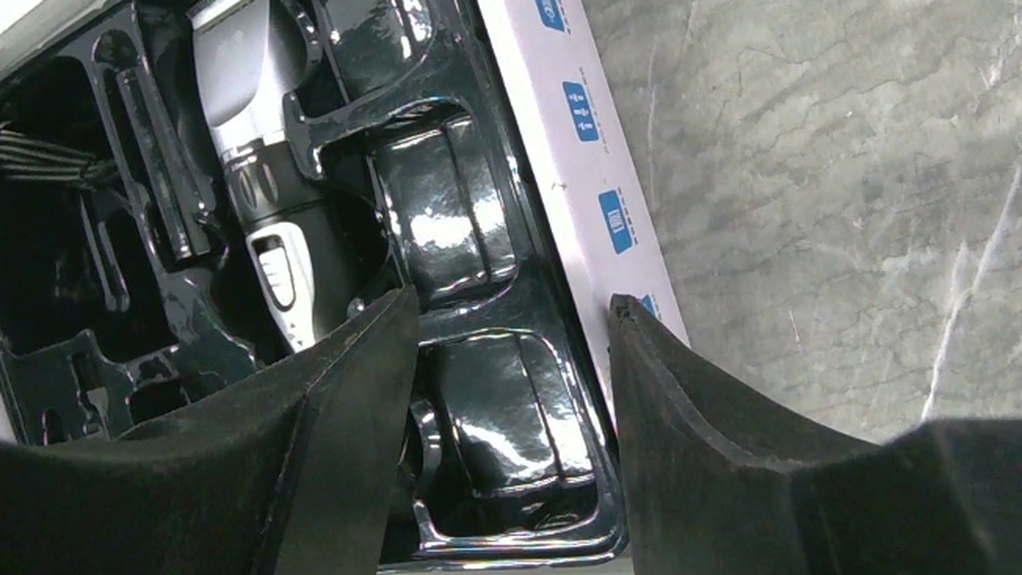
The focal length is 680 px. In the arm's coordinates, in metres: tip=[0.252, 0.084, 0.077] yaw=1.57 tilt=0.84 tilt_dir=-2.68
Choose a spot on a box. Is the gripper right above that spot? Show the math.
Box: at (65, 74)
Where the gripper would land: (531, 294)
Error right in the image ≈ -0.186 m
Error up in the image ≈ 0.056 m
Image right, in the arm's axes = (cos(yaw), sin(yaw)) = (cos(1.57), sin(1.57)) = (0.001, 1.000)
Image up, in the arm's axes = (-sin(yaw), cos(yaw)) = (-1.000, 0.001)
Move = error right × image right + error up × image up = -0.186 × (0.001, 1.000) + 0.056 × (-1.000, 0.001) = (-0.056, -0.186) m
Target = tip + move = (0.252, 0.084) + (-0.056, -0.186) = (0.196, -0.102) m
Length of the move = √((-0.056)² + (-0.186)²) = 0.194 m
Lined up (within 0.02 m)? 0.194 ≥ 0.02, so no
